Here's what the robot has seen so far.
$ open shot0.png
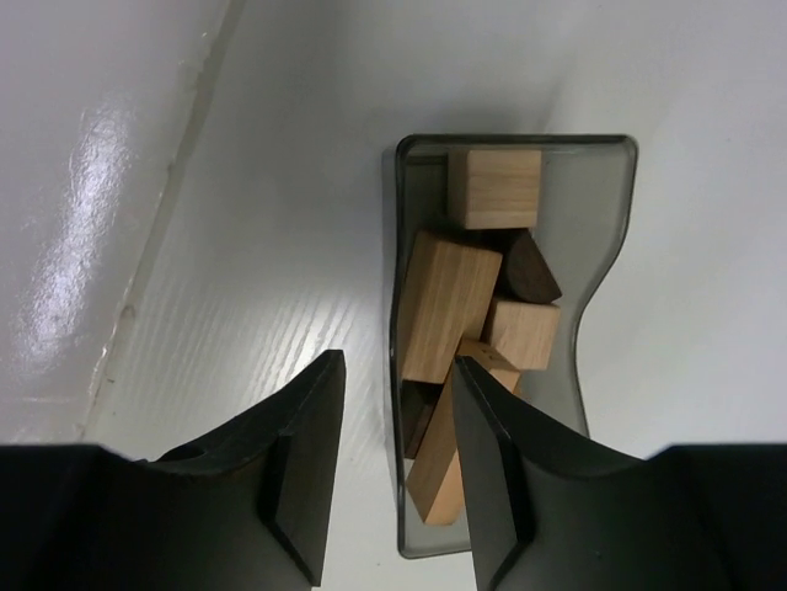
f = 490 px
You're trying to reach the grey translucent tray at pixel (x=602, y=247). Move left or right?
right

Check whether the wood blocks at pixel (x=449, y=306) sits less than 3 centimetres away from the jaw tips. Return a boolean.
false

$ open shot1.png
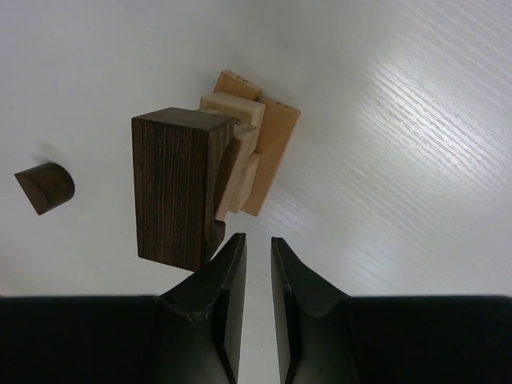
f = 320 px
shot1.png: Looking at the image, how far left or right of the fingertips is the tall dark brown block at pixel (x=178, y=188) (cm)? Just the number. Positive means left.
+2.9

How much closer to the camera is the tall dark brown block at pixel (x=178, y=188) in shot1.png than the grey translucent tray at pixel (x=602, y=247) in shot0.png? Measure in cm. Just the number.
11.5

